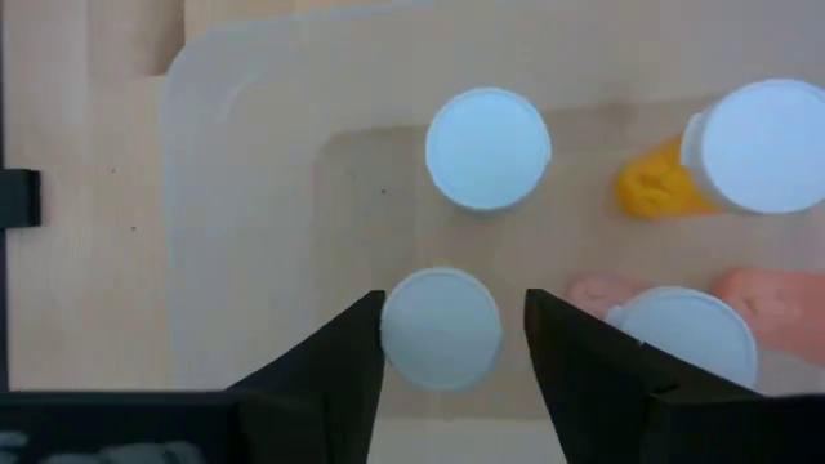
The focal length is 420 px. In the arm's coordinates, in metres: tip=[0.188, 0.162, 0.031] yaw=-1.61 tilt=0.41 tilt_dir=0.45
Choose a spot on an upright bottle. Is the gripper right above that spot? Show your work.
Upright bottle: at (440, 328)
Spot straight below the gripper: (454, 306)
Gap right in the image: about -0.001 m
Gap up in the image: about -0.002 m
Image right, in the arm's axes = (cos(yaw), sin(yaw)) = (cos(-1.61), sin(-1.61)) = (-0.039, -0.999)
Image up, in the arm's axes = (-sin(yaw), cos(yaw)) = (0.999, -0.039)
Move = gap right * image right + gap up * image up = -0.001 * (-0.039, -0.999) + (-0.002) * (0.999, -0.039) = (-0.002, 0.001) m
Target = tip + move = (0.188, 0.162) + (-0.002, 0.001) = (0.186, 0.163) m
Distance to move = sqrt((-0.002)^2 + 0.001^2) = 0.002 m
Lined up (within 0.02 m)? 0.002 < 0.02, so yes
